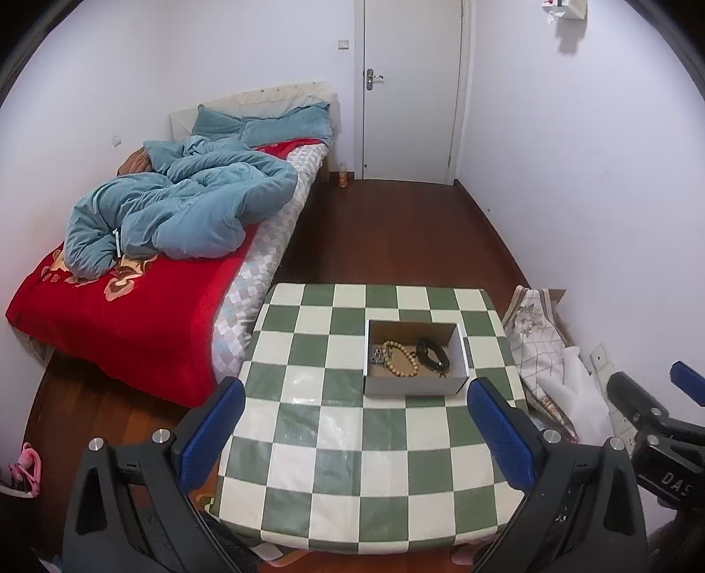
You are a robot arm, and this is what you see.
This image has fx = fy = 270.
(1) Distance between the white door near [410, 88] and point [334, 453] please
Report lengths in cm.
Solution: approx. 239.5 centimeters
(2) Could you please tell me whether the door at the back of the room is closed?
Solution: Yes, the door is closed.
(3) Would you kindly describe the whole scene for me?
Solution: This is a narrow bedroom with pale walls and a dark reddish-brown floor, with an unmade bed along the left side. In front is a table with a checkered cover, holding a small open box with beaded items inside. Dark gripper parts with blue pads appear at the bottom of the view.
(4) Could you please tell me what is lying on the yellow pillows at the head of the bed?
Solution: The pillows are blue, not yellow.
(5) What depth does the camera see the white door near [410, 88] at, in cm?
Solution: approx. 167.4 centimeters
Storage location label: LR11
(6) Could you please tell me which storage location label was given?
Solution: The label is LR11.
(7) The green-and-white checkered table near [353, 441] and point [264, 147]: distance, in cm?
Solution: approx. 182.8 centimeters
